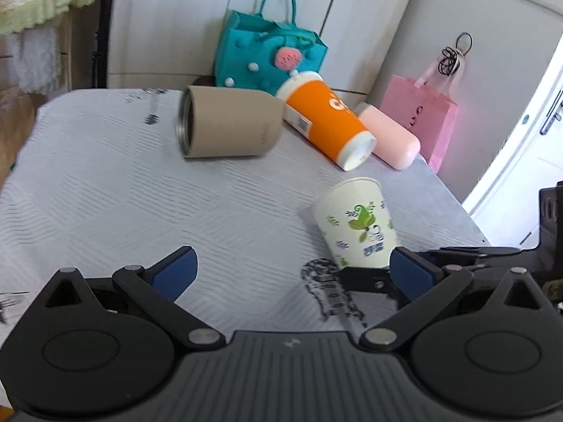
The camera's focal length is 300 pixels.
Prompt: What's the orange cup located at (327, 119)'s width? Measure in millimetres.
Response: Looks like 69 millimetres.

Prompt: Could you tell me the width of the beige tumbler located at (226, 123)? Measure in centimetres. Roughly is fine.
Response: Looks like 7 centimetres.

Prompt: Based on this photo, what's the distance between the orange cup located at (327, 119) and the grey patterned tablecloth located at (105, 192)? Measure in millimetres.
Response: ~273 millimetres

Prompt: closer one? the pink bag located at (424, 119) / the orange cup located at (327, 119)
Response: That's the orange cup.

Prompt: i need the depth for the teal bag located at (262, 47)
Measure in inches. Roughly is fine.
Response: It's 29 inches away.

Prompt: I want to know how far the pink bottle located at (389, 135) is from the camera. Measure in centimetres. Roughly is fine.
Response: The pink bottle located at (389, 135) sits about 43 centimetres away.

